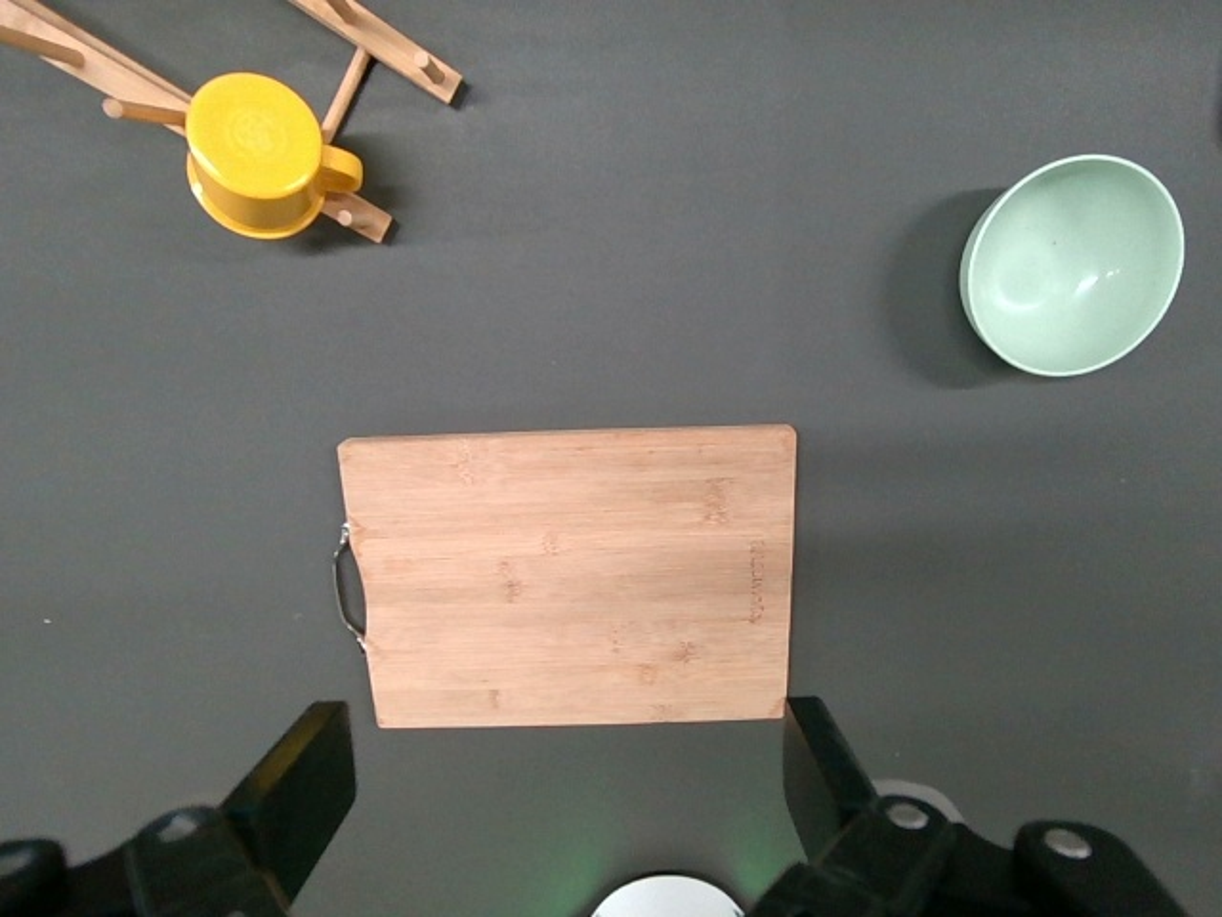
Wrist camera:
If a marble started at the yellow cup and rolled straight toward the left edge of the photo, would it cross the photo's centre line? no
Trimming one side off the image so that the yellow cup is cut out, which side goes, the right or left? left
